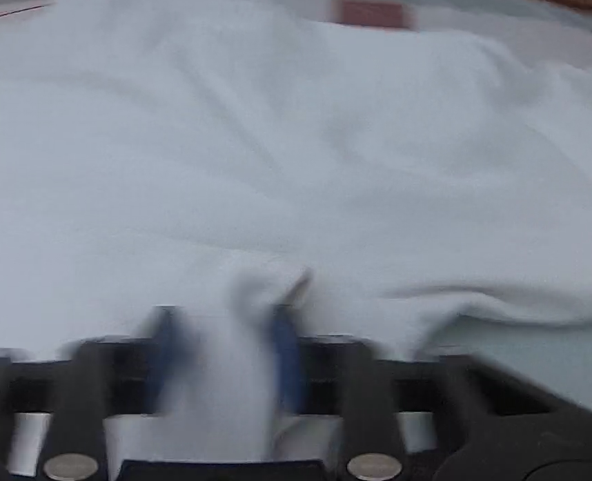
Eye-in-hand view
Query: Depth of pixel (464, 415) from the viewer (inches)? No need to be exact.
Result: 3
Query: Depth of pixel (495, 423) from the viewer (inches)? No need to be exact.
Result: 3
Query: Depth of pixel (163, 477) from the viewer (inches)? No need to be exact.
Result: 2
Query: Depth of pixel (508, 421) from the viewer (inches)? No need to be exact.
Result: 3
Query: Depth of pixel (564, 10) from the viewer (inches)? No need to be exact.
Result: 12
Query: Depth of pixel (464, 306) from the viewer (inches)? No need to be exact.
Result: 7
